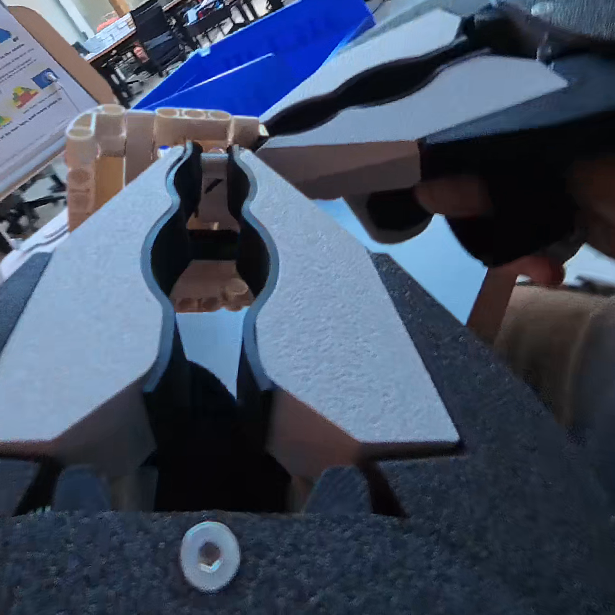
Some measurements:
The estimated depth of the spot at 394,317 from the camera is 8.9 cm.
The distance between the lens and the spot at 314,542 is 5.8 cm.
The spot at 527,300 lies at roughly 49.0 cm from the camera.
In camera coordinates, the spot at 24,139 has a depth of 58.5 cm.
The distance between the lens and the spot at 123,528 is 5.5 cm.
